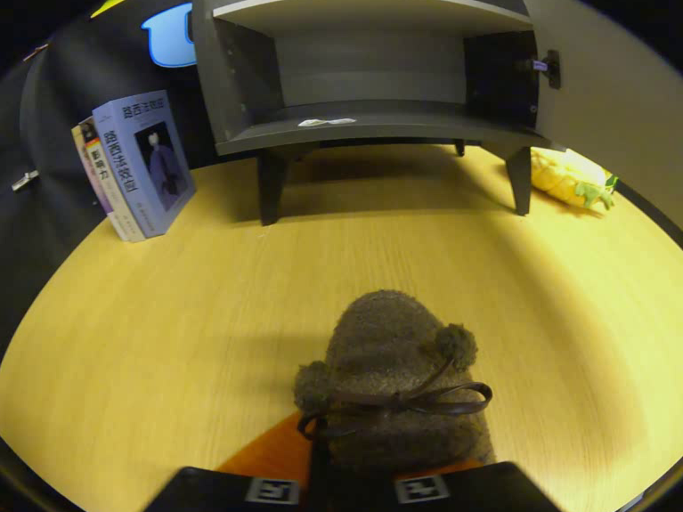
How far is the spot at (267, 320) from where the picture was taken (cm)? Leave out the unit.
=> 23.8
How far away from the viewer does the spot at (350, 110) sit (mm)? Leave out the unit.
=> 353
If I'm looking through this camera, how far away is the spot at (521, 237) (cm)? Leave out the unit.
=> 30.4
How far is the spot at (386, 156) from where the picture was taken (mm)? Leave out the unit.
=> 544
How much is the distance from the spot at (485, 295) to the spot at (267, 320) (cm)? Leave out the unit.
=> 19.4
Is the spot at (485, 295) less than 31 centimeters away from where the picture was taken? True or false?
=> True.
